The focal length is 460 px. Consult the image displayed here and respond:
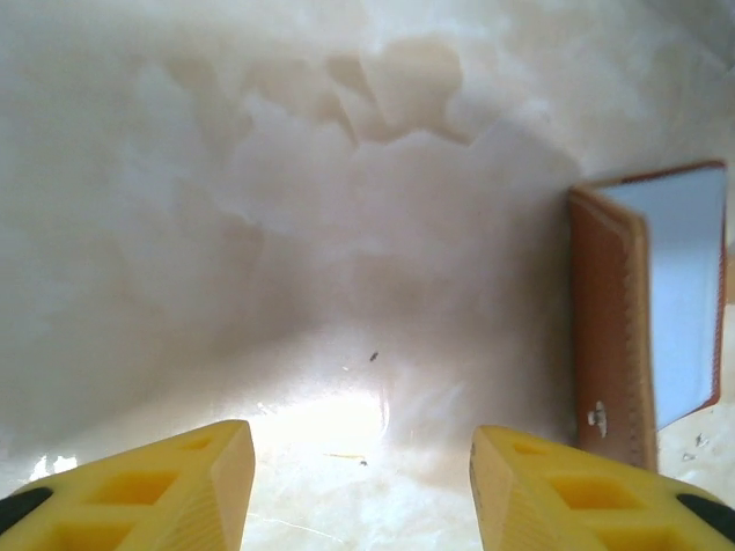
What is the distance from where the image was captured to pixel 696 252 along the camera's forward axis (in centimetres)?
17.1

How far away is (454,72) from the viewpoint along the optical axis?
125mm

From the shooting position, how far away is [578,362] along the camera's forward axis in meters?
0.158

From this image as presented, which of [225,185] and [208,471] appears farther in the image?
[225,185]

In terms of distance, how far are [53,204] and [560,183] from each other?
0.458ft

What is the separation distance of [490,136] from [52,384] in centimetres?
12.7

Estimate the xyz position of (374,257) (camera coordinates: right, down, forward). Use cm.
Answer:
(0.2, -0.5, 12.4)

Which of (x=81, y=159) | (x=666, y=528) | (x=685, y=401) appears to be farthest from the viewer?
(x=685, y=401)

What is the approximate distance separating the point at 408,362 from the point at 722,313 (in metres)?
0.147

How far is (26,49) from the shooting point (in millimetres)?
85

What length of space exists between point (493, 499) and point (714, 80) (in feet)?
0.599

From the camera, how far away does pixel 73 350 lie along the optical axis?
9.6 centimetres

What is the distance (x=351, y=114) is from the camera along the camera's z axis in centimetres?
11.5

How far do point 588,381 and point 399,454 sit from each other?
0.067 m

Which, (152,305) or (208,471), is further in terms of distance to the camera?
(152,305)

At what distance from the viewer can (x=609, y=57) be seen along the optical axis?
0.488 feet

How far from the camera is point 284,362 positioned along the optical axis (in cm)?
11.7

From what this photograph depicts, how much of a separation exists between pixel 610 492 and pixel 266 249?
8.4cm

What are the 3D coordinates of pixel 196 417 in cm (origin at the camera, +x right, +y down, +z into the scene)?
(-4.2, 3.5, 10.9)

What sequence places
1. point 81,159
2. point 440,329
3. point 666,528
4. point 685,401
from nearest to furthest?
point 666,528
point 81,159
point 440,329
point 685,401

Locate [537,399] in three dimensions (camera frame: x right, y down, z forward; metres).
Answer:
(0.059, 0.043, 0.159)

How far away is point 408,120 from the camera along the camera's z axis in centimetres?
12.1

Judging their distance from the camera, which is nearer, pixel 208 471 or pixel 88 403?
pixel 208 471
